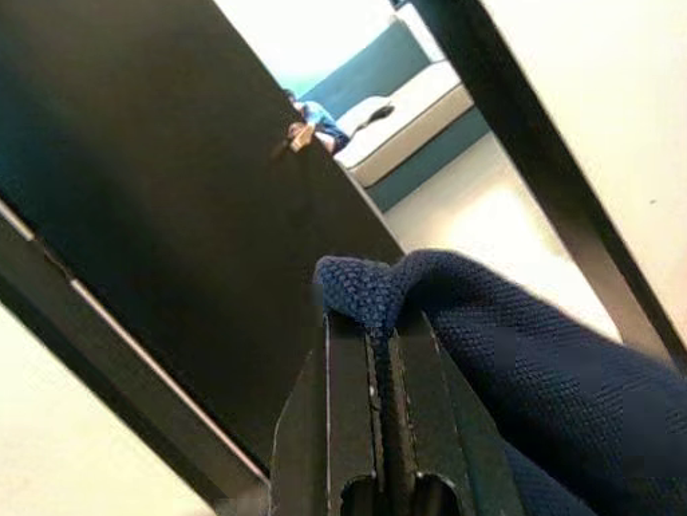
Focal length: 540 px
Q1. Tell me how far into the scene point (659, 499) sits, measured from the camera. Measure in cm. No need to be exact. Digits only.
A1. 9

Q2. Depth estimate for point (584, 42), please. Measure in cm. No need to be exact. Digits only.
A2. 80

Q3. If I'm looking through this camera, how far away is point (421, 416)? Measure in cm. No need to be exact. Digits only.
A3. 8

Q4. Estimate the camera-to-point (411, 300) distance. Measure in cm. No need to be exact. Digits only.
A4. 10

